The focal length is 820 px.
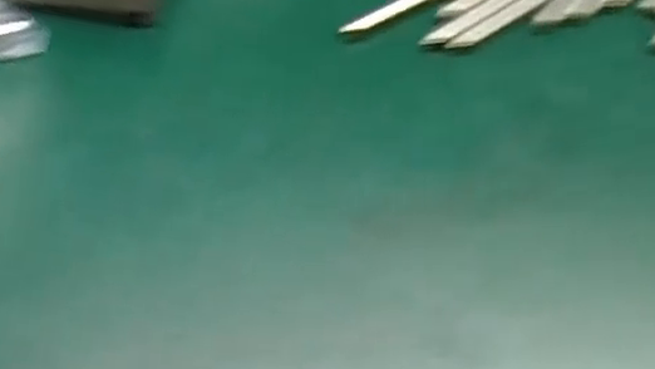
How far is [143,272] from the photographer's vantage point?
295 mm

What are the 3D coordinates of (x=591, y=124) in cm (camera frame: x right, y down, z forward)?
(10.7, -2.4, 33.7)

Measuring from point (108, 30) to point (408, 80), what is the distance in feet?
0.44

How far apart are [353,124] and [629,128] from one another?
11.2 cm

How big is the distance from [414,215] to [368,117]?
0.05 m

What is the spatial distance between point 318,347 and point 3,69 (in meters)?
0.18

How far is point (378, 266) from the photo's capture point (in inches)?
11.97

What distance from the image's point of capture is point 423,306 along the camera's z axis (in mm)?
298

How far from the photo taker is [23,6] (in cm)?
34.4

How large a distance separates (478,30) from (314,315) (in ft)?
0.48

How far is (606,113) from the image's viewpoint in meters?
0.34

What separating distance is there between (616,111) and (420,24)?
0.293ft

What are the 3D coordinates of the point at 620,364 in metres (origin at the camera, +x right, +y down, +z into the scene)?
(0.102, 0.063, 0.291)

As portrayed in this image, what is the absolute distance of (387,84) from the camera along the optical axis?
346 mm

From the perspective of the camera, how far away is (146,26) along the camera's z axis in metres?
0.36

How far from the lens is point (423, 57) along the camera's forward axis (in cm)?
35.3

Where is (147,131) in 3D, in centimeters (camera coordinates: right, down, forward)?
(-7.4, -2.2, 33.1)

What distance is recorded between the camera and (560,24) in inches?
14.31
